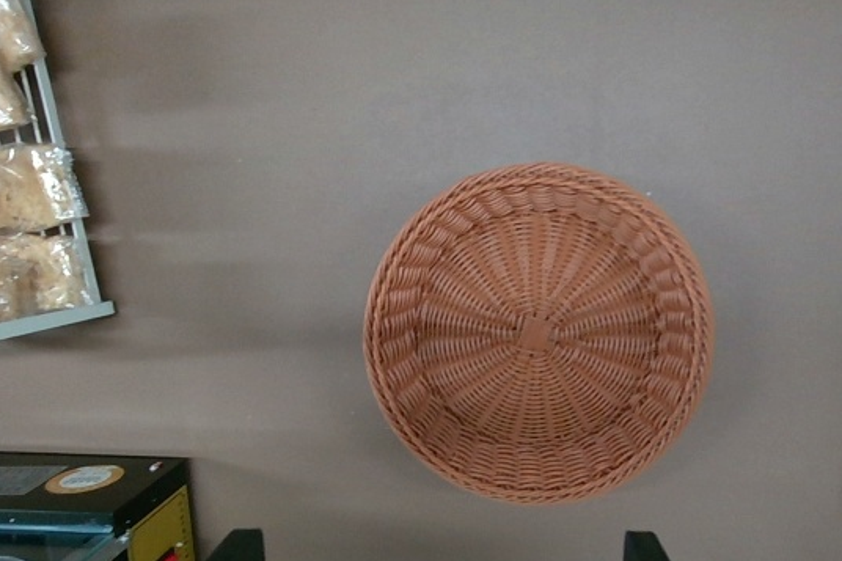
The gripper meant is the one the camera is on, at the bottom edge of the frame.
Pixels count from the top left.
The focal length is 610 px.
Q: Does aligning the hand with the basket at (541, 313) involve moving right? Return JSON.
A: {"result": true}
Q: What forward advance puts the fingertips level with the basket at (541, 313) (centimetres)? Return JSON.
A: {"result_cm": 39.0}
